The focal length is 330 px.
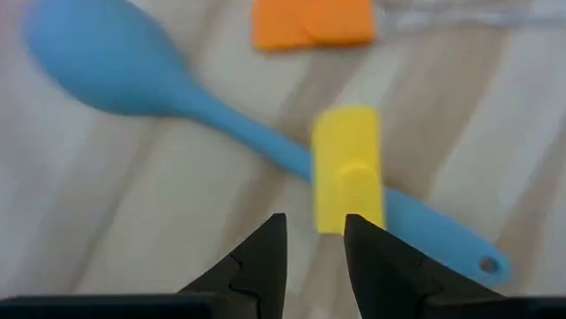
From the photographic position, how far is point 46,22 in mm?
163

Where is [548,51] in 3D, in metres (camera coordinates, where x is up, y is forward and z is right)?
(0.056, 0.169, 0.138)

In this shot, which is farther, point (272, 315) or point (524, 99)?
point (524, 99)

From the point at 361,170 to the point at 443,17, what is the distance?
94mm

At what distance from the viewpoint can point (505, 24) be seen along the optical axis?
0.169 m

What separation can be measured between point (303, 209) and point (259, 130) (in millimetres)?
46

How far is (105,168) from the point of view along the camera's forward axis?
0.556 ft

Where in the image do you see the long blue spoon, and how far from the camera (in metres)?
[113,61], 0.163 metres

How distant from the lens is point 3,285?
0.559 ft

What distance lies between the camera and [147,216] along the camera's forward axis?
0.558 ft

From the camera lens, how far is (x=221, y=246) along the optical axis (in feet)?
0.560

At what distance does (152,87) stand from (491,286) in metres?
0.205

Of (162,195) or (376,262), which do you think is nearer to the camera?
(376,262)

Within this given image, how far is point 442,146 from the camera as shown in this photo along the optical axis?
170 millimetres

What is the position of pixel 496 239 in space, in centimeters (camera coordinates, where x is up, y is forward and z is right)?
(-4.3, 17.1, 11.5)

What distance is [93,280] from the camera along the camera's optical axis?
171mm

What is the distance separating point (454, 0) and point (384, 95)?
6.0cm
